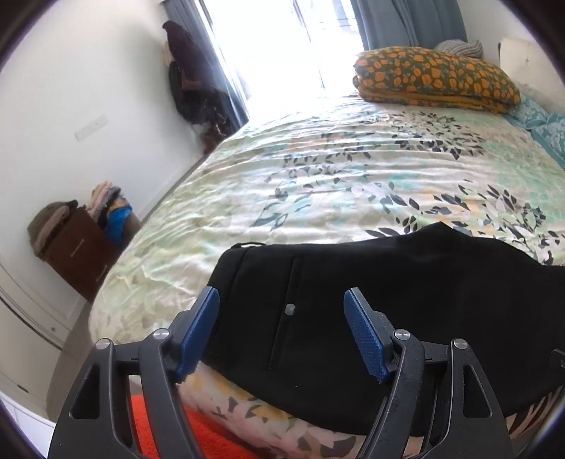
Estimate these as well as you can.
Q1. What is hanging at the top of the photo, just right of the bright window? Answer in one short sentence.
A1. It is a grey-blue curtain.

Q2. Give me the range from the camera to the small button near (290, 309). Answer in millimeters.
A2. 202 millimetres.

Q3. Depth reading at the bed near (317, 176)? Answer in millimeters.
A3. 453 millimetres.

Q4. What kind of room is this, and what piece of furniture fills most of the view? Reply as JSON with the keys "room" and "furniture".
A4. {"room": "bedroom", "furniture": "bed"}

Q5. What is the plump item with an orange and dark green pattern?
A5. a pillow

